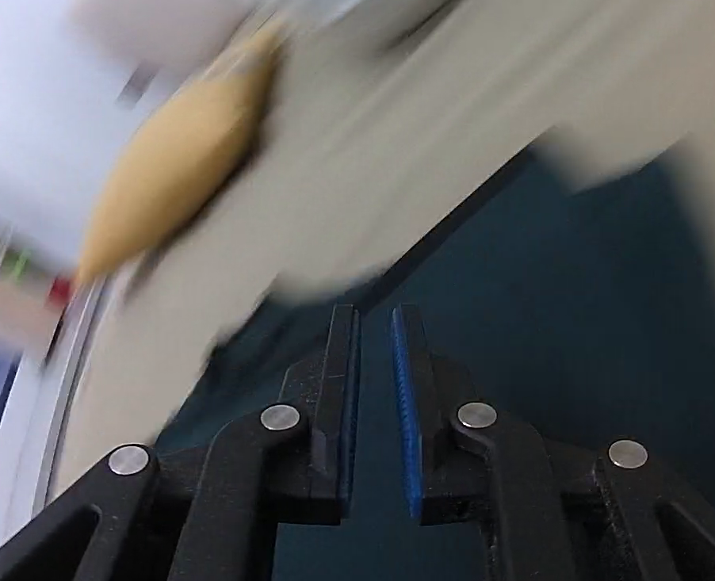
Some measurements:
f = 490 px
How far does the surface at (593, 364) lie from the point of view of this shot? Use inches. -> about 5.0 in
hey which is further back, the surface at (390, 564) or the surface at (89, 13) -> the surface at (89, 13)
how far is it the surface at (519, 389) to the surface at (13, 426)
Use inches. -> about 114.9 in
